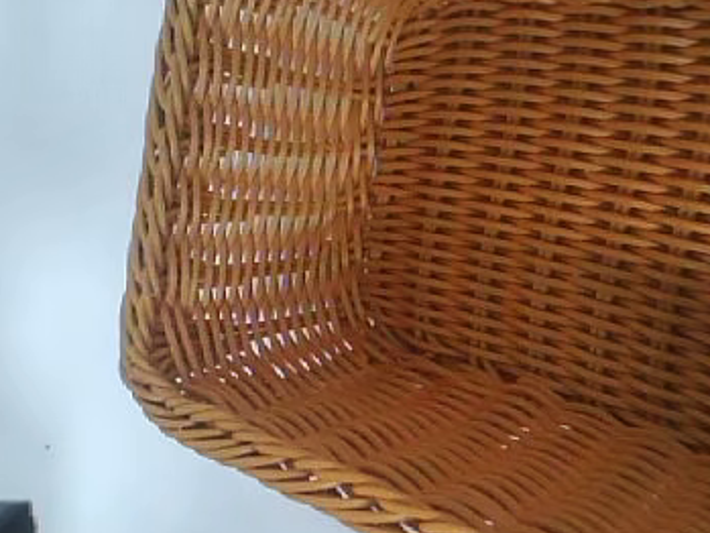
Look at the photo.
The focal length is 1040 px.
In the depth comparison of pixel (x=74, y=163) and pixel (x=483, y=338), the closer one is pixel (x=483, y=338).
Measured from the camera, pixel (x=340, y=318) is three hundred seventy-one millimetres away.
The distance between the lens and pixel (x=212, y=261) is three hundred forty millimetres.
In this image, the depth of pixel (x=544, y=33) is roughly three hundred twenty-nine millimetres.
